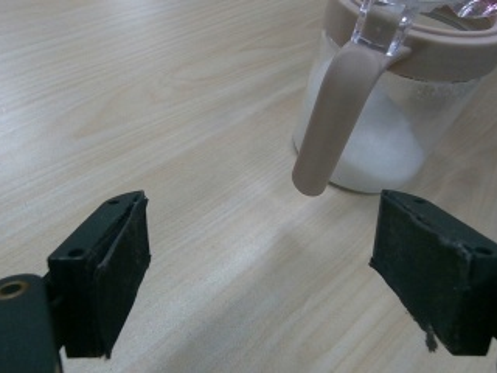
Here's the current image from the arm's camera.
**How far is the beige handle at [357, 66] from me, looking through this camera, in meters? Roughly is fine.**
roughly 0.12 m

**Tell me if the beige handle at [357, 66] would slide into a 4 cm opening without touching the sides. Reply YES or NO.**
YES

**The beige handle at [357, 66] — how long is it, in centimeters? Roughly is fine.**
roughly 7 cm

